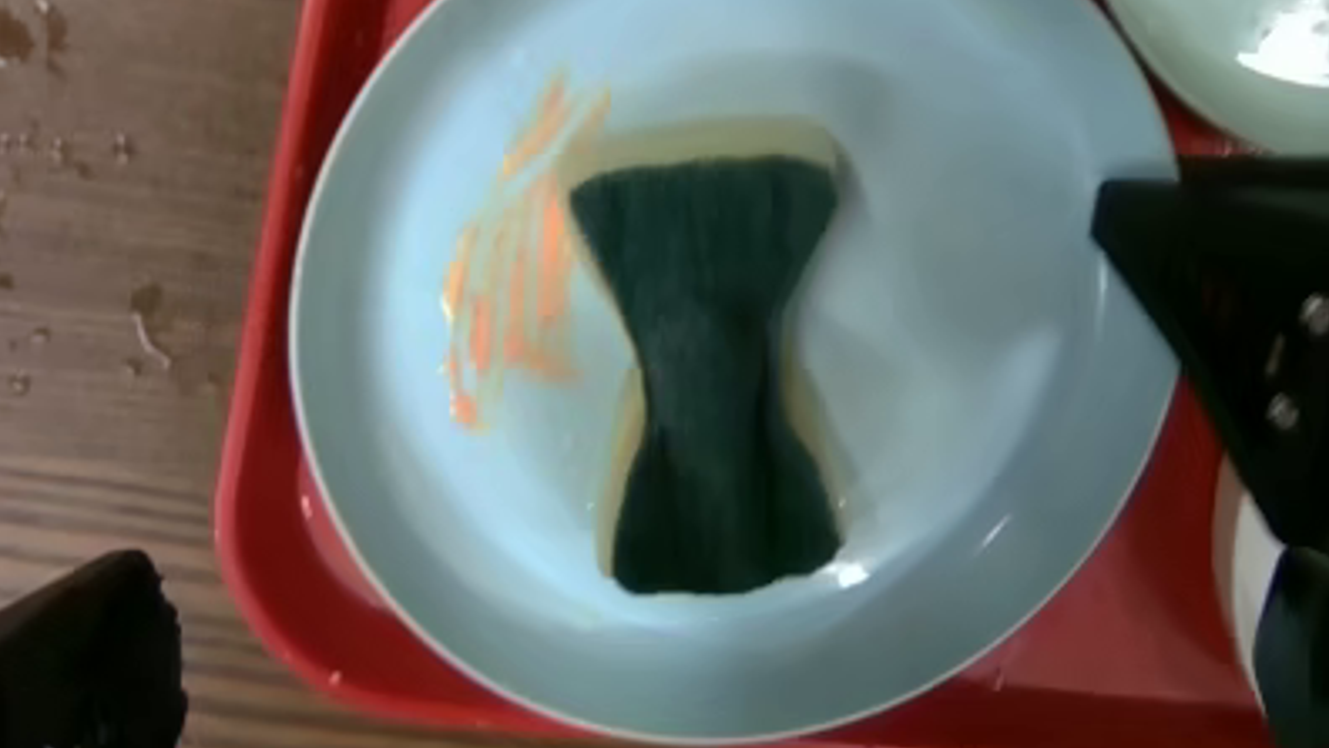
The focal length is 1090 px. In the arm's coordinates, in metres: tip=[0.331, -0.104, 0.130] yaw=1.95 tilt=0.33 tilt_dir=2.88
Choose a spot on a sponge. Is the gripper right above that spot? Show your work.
Sponge: at (699, 202)
Spot straight below the gripper: (581, 264)
Offset right in the image ≈ 0.020 m
Offset up in the image ≈ 0.017 m
Image right, in the arm's axes = (cos(yaw), sin(yaw)) = (cos(1.95), sin(1.95)) = (-0.370, 0.929)
Image up, in the arm's axes = (-sin(yaw), cos(yaw)) = (-0.929, -0.370)
Move = offset right · image right + offset up · image up = 0.020 · (-0.370, 0.929) + 0.017 · (-0.929, -0.370) = (-0.023, 0.012) m
New position = tip + move = (0.331, -0.104) + (-0.023, 0.012) = (0.308, -0.092) m
Distance to move = √((-0.023)² + 0.012²) = 0.026 m
Lined up (within 0.02 m)? 0.026 ≥ 0.02, so no
